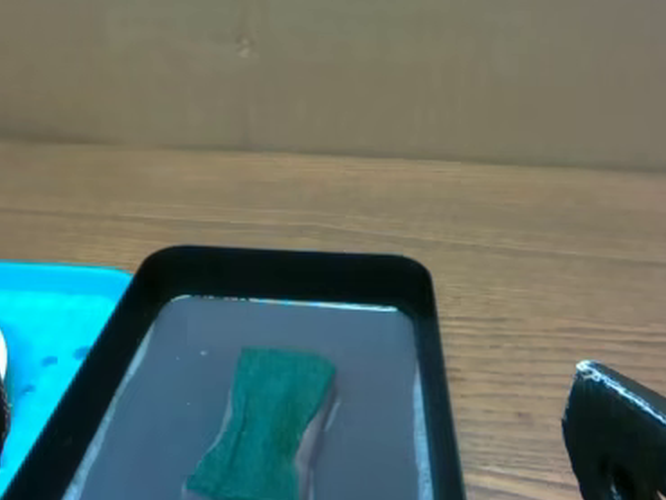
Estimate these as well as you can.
For the fingers to line up with the green sponge, the hand should shift 1.3 cm to the left.
To be aimed dead at the green sponge, I should move in my camera view down.
